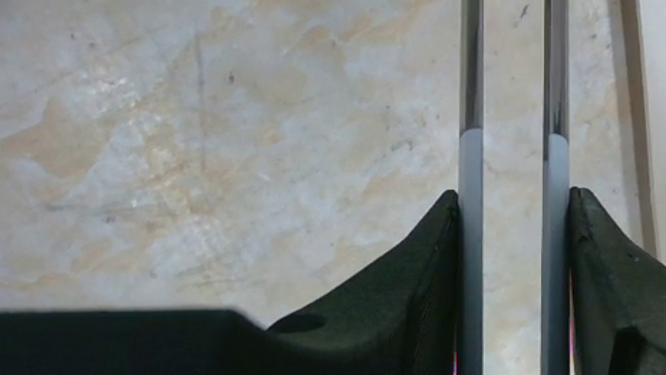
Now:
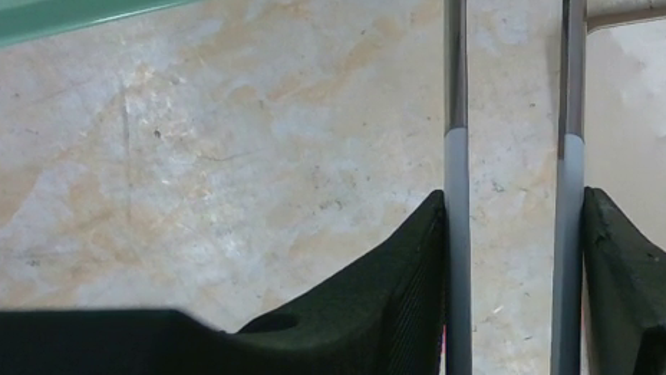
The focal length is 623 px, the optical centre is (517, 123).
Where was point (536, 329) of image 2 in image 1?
hidden
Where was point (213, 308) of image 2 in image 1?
[286, 258]
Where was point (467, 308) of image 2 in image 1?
moved
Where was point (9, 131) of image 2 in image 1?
[84, 82]
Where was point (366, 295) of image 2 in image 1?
on the gripper
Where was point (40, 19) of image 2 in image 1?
out of view
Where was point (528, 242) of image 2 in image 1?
[592, 175]
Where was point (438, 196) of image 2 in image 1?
on the gripper
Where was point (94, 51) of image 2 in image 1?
out of view
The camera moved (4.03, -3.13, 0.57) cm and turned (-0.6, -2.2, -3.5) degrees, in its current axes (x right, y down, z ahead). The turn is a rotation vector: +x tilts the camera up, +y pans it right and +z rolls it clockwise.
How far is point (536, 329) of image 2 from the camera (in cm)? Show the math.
Match in image 1: hidden, so can't triangulate
Depth by eye: about 30.6 cm
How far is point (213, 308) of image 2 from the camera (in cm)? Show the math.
Match in image 1: (286, 258)
Lens distortion: small
Without the rotation = (286, 258) rotated by (0.6, 2.2, 3.5) degrees = (306, 236)
Disparity in x = 306 - 213 = 93 px
Pixels from centre = 306 - 517 = -211 px
Depth = (focal length * move right - pixels from centre * move ahead) / disparity = (623 * 4.03 - (-211) * 0.57) / 93 = (2510.69 - (-120.27)) / 93 = 2630.96 / 93 = 28.3 cm
